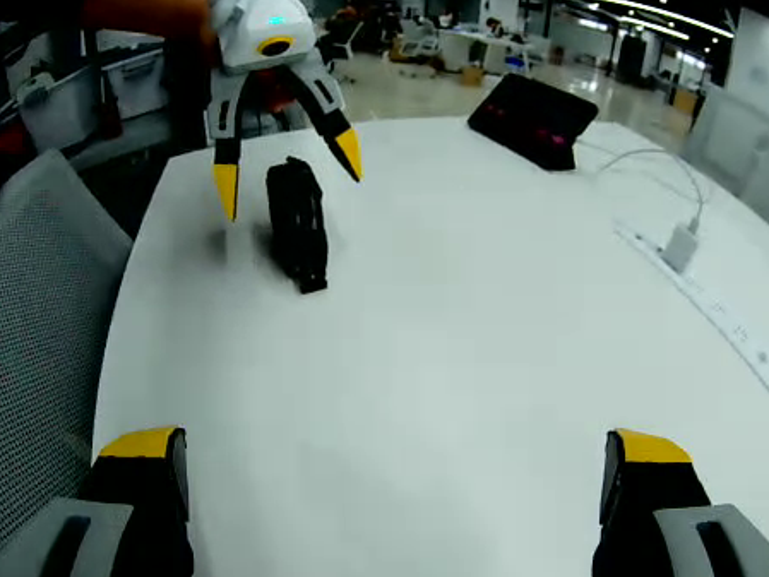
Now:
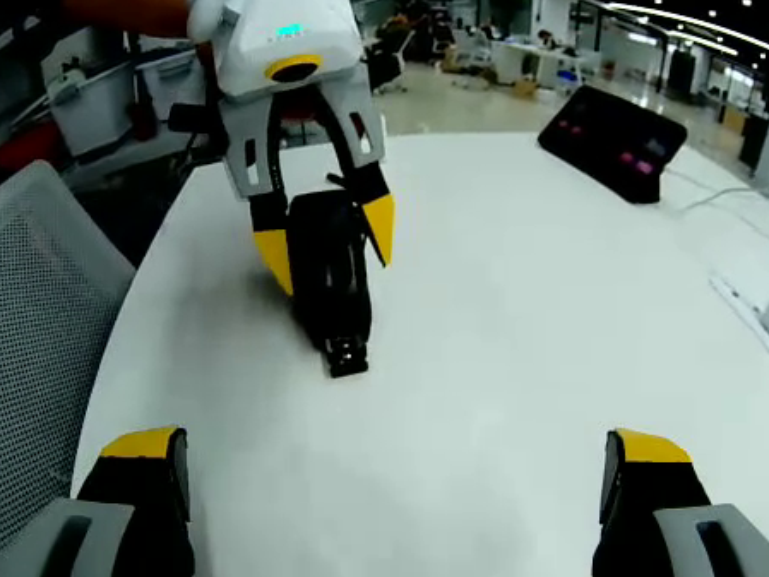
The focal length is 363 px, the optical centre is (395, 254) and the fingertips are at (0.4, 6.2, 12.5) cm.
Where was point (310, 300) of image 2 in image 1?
[284, 238]
